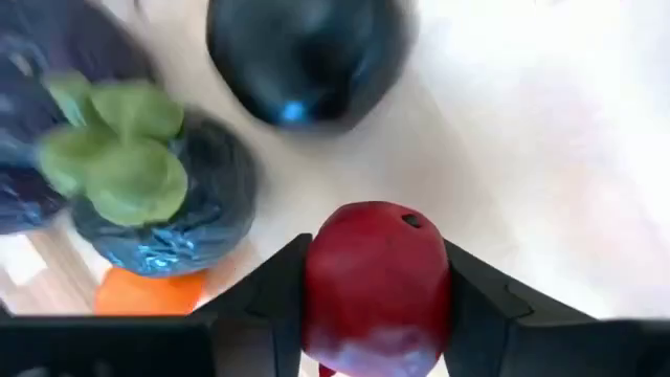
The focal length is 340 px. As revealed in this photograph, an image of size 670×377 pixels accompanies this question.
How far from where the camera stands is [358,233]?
0.266ft

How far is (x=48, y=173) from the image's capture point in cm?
9.7

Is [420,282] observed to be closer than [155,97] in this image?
Yes

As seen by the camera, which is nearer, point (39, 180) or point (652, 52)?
point (652, 52)

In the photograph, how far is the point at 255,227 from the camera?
15.5 centimetres

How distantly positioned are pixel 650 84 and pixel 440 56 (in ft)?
0.21

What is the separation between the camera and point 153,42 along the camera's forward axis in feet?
0.48

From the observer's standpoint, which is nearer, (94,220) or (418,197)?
(94,220)

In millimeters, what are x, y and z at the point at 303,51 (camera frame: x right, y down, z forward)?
(-8, -36, 88)

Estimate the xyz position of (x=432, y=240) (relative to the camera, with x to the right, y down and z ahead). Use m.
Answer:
(0.024, 0.012, 0.083)

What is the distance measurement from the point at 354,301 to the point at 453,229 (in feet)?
0.23

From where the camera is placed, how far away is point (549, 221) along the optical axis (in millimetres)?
122

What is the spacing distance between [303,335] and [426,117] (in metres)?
0.09

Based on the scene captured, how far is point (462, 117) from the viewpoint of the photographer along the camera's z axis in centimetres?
12.2

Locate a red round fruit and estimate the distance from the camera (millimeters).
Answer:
(378, 278), 75 millimeters

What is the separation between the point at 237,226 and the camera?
121 mm

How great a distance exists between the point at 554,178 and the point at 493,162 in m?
0.02

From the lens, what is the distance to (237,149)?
0.428 feet
